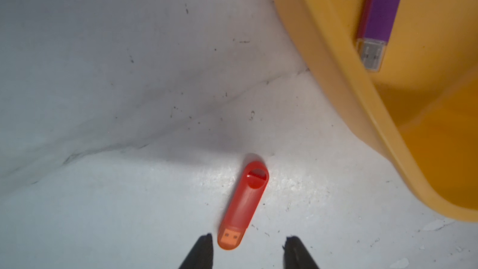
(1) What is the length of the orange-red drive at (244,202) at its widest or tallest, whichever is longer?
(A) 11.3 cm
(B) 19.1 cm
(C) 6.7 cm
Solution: (C)
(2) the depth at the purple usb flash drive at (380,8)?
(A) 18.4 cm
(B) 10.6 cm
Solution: (B)
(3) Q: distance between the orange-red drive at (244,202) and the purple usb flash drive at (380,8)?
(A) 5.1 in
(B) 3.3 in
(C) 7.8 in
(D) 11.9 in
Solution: (A)
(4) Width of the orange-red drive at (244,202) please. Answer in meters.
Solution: 0.018 m
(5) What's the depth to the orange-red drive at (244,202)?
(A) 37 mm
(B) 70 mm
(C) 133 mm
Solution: (C)
